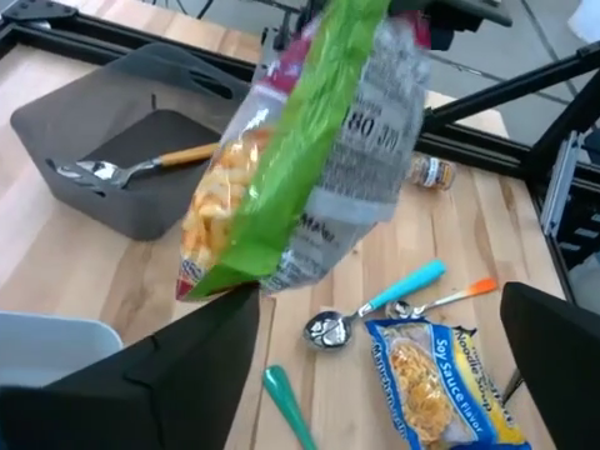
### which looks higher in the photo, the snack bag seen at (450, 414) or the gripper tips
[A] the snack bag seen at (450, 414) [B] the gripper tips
B

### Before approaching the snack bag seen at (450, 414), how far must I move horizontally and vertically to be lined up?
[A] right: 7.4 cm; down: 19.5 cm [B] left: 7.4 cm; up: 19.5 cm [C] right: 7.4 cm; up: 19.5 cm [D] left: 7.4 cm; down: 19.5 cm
A

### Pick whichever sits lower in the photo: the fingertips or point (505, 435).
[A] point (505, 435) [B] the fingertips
A

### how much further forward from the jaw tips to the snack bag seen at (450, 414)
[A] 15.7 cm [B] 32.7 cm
A

